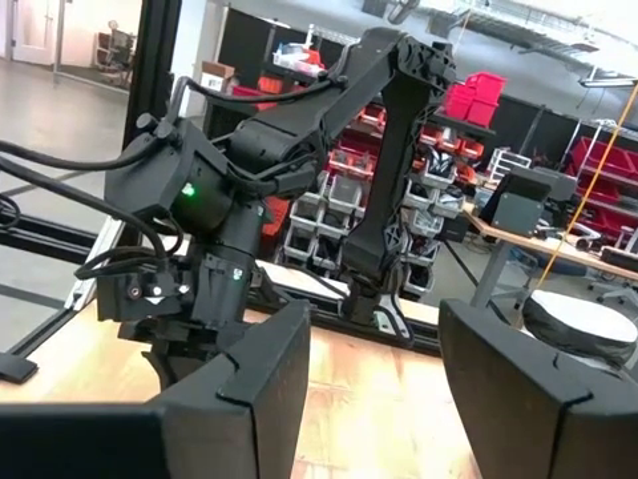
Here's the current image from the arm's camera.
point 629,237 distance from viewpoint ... 11 feet
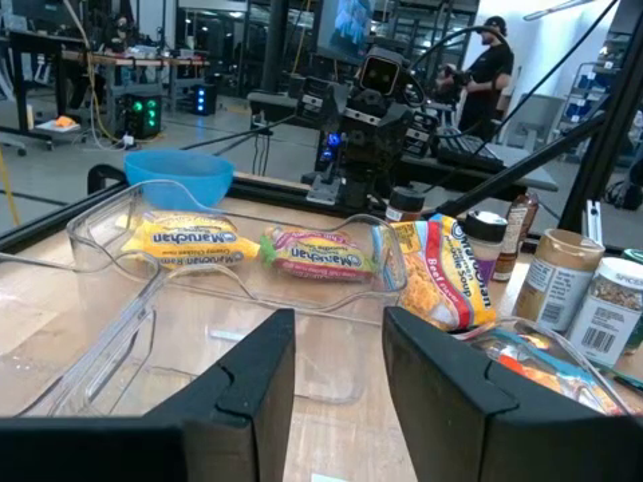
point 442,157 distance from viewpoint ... 3 feet
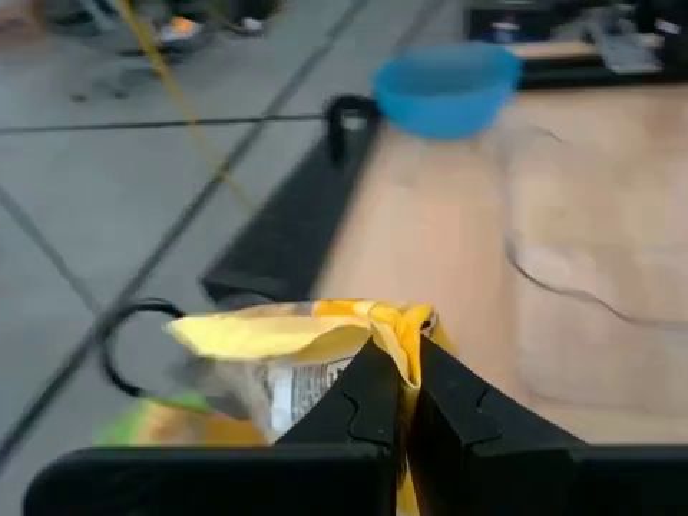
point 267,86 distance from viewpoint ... 10 feet
